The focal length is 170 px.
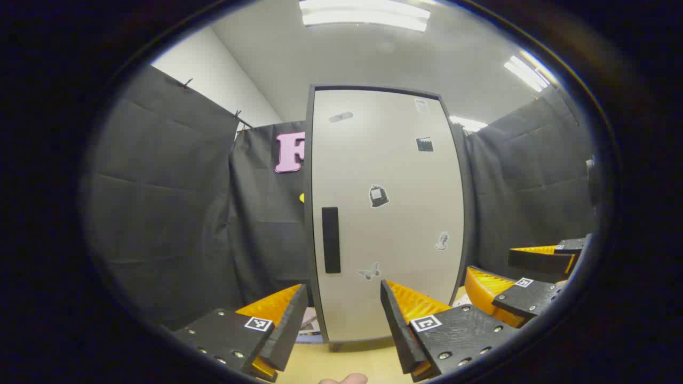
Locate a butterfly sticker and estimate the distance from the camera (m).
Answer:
[369,272], 0.349 m

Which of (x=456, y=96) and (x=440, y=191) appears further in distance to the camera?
(x=456, y=96)

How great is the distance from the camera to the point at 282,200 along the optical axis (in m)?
1.010

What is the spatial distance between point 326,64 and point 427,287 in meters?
2.297

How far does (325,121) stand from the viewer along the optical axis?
0.388 metres

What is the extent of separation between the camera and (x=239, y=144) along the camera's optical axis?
3.537 feet

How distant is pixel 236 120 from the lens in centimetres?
109.5

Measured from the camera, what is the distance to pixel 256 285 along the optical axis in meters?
0.876

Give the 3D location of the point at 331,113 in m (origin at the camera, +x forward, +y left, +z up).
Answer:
(0.391, 0.026, 0.233)

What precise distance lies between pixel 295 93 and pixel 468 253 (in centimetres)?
278.7

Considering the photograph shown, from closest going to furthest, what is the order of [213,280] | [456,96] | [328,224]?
[328,224], [213,280], [456,96]

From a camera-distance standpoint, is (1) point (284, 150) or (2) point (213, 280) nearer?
(2) point (213, 280)

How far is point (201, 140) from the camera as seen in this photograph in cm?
75.6

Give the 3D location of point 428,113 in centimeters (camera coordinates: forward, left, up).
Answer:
(39.0, -24.9, 26.0)

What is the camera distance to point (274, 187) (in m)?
1.027

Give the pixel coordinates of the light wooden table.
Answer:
(341,362)

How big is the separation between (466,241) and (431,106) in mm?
446

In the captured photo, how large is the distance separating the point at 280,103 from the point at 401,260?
2747 mm

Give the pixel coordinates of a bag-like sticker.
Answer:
(378, 196)

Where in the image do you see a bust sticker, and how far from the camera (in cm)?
[442, 241], 35.8 cm

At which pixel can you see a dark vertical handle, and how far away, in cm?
(331,240), 35.1 cm

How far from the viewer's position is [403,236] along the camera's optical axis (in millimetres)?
359

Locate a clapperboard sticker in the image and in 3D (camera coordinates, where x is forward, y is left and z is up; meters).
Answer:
[425,144], at (0.383, -0.214, 0.144)
